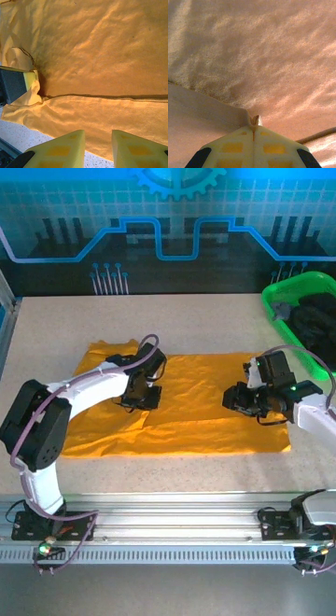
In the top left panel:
alignment offset from the gripper axis to the t-shirt seen at (123, 52) (centimetres; use signs: + is right and down) ... (+4, -3)
axial distance tip to the t-shirt seen at (123, 52) (centimetres) ... 13
